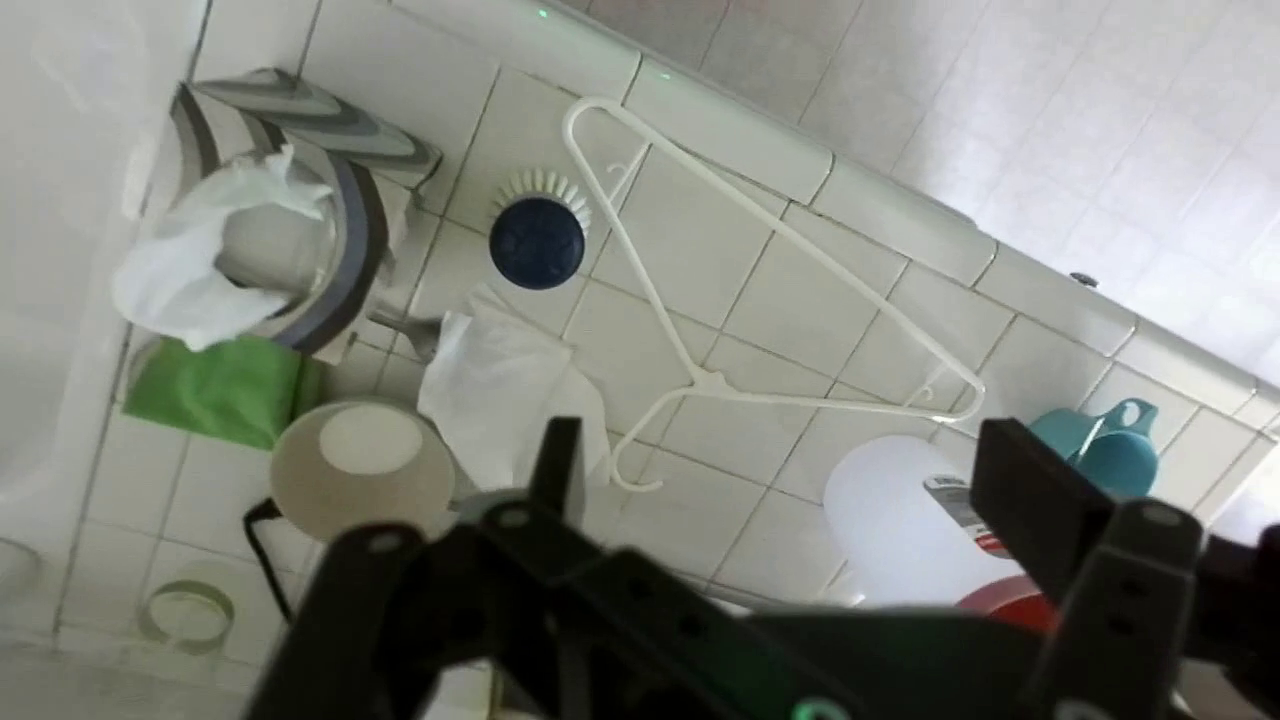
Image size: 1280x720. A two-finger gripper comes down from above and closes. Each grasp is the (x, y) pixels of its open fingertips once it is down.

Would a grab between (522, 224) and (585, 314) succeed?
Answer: No

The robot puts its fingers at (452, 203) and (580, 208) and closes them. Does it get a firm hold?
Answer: No

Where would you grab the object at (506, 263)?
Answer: [[476, 232], [599, 239]]

